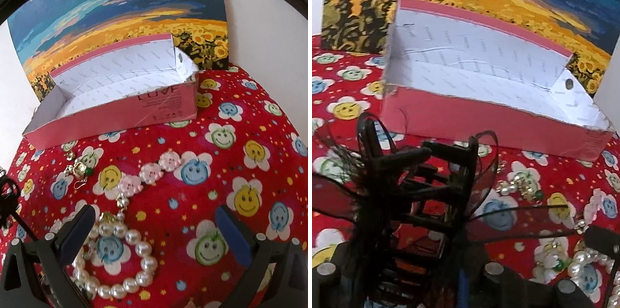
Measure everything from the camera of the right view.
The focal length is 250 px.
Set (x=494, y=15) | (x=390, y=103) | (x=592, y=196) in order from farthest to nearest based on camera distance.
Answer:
(x=494, y=15), (x=592, y=196), (x=390, y=103)

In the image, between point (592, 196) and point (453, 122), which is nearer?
point (453, 122)

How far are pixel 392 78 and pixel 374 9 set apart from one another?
11.0cm

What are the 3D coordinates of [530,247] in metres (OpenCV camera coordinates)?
(0.052, 0.069, 0.174)

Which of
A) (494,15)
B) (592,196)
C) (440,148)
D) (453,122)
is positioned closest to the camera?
(440,148)

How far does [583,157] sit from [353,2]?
35.5cm

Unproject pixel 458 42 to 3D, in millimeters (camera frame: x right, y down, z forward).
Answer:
(-4, -154, 315)

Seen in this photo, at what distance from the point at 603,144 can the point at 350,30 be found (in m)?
0.364

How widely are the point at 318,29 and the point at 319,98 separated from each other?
0.642 feet

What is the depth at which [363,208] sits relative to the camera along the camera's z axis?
0.091 meters

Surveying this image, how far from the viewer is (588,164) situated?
28.8 cm

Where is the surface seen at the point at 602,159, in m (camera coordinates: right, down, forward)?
(0.202, 0.006, 0.315)

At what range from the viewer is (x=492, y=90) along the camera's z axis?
323 mm

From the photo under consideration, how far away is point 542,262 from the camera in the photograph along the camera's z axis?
162 millimetres

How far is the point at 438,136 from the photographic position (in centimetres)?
21.6

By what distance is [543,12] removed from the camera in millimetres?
317

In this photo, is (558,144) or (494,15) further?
(494,15)

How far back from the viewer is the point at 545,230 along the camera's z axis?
19.0 cm

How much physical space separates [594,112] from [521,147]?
0.520ft

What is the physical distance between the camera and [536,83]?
0.387 meters

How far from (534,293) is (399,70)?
0.923ft

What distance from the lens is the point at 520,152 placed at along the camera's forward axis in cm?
24.8

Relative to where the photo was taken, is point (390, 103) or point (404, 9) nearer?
point (390, 103)
